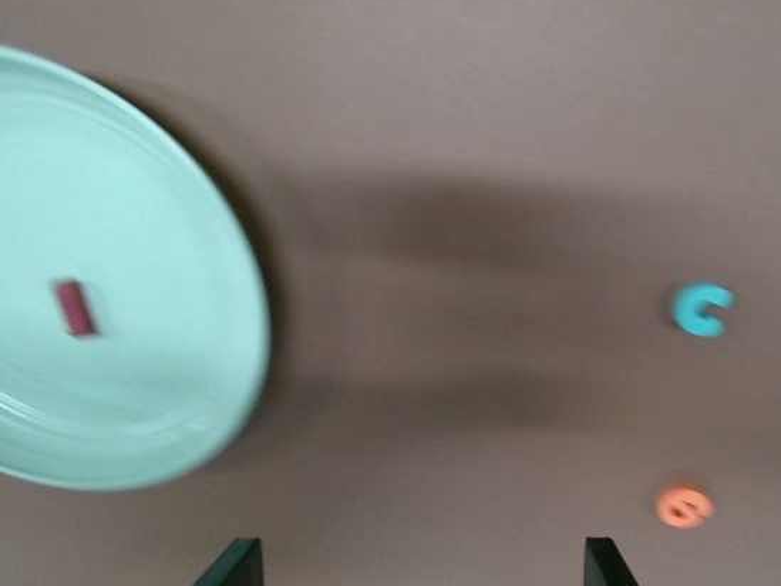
fingertip-to-smooth green plate located at (215, 280) lateral offset (millimeters):
left by 101
forward distance from the fingertips along the gripper's pointing direction to the smooth green plate located at (215, 280) (millimeters):
92
wrist cam up-down from the tool axis to the smooth green plate located at (215, 280) (millimeters):
up by 82
